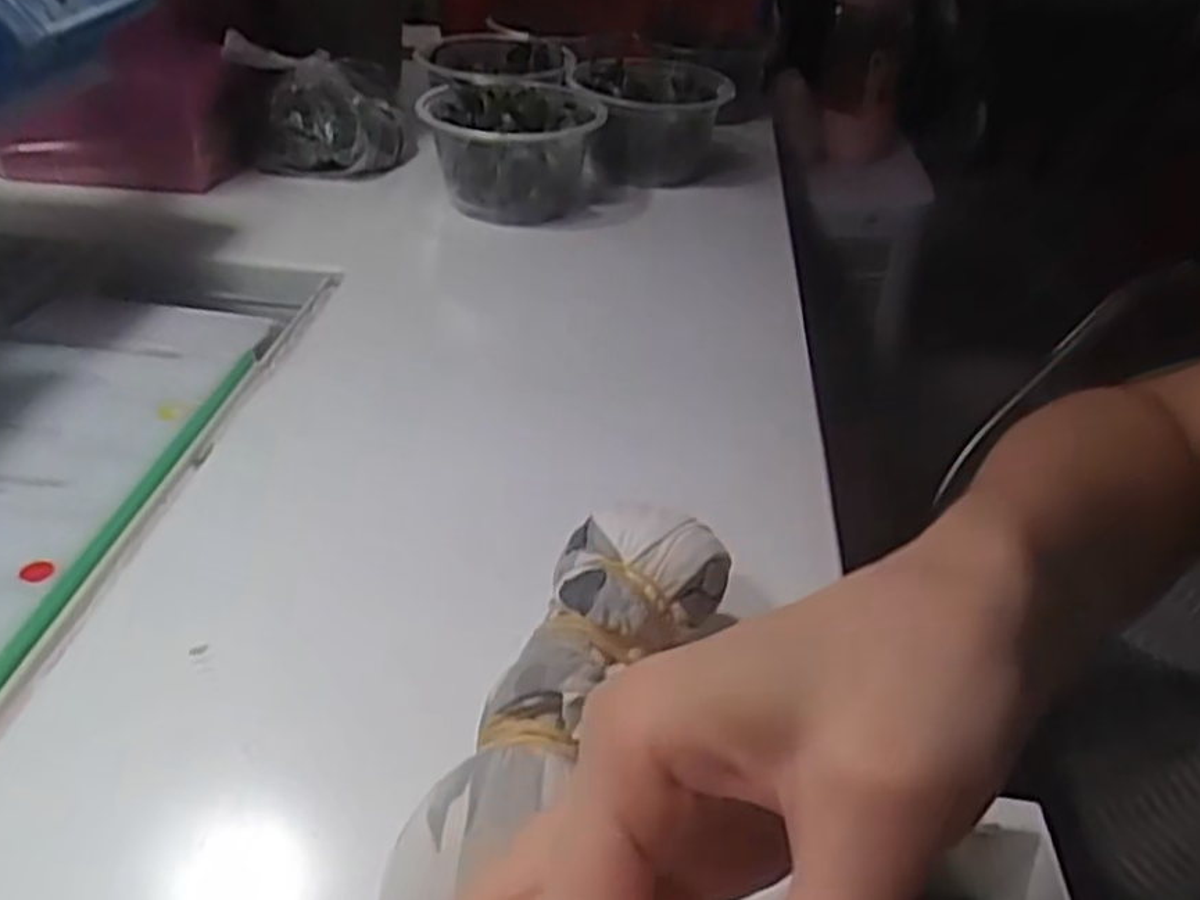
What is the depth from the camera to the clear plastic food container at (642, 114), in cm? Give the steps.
Opposite edges: (572, 84), (734, 85)
Physical size across the line of sight ~ 11.5 cm
Apparent size = sqrt((734 - 572)**2 + (85 - 84)**2) = 162 px
Focal length ~ 950 px
Distance = focal length * physical size / apparent size = 950 * 11.5 / 162 = 67.4 cm
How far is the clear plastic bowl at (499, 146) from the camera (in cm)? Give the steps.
Opposite edges: (414, 112), (606, 112)
Physical size across the line of sight ~ 12.4 cm
Apparent size = 606 - 414 = 192 px
Distance = focal length * physical size / apparent size = 950 * 12.4 / 192 = 61.4 cm
